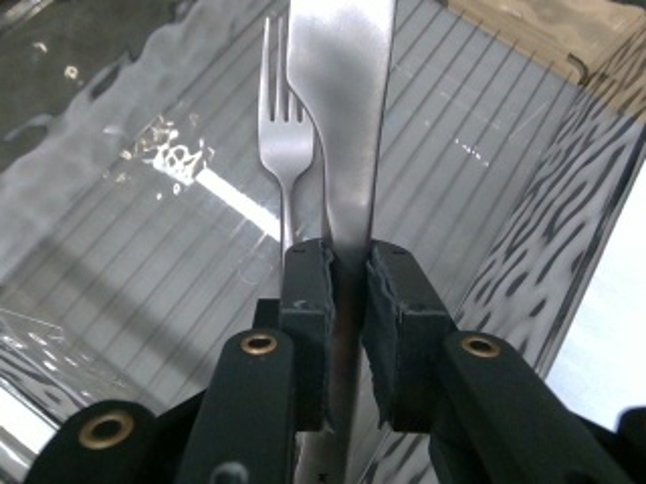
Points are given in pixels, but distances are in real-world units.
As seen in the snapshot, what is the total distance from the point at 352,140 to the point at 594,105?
0.441 ft

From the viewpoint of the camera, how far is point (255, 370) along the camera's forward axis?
62 mm

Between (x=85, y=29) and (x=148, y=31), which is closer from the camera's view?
(x=85, y=29)

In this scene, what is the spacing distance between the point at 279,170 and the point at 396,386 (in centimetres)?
12.3

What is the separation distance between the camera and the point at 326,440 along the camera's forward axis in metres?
0.097

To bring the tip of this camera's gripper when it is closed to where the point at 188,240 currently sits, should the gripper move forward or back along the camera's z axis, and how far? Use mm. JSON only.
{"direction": "forward", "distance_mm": 58}

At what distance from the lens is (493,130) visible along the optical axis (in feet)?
0.676

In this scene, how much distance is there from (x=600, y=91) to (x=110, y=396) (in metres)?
0.224

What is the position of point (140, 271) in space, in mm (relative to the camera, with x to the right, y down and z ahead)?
(-70, 11, 165)

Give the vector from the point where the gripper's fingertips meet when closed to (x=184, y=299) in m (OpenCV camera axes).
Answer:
(-0.055, 0.015, 0.051)

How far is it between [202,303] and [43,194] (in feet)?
0.230

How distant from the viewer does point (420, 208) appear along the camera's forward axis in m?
0.188

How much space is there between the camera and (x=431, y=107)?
0.205 m

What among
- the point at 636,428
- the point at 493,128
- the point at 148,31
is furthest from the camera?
the point at 493,128

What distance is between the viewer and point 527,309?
0.120 metres

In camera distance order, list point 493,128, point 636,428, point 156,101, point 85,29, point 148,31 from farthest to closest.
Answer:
point 493,128 > point 156,101 > point 148,31 > point 85,29 > point 636,428

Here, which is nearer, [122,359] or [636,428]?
[636,428]

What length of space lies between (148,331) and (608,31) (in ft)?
0.782

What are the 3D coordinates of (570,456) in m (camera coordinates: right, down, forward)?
(0.027, 0.023, 0.048)

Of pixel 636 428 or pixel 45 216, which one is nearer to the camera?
pixel 636 428

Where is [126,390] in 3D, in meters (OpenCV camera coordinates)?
(-0.070, 0.053, 0.152)

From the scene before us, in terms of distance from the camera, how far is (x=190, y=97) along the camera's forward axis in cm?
19.0

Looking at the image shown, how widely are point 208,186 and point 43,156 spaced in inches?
2.36

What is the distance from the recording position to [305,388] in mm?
73

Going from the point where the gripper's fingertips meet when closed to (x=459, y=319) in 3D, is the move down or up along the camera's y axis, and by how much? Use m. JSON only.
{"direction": "down", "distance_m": 0.023}

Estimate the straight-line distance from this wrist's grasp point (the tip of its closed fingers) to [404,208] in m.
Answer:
0.083

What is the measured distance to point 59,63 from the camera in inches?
5.01
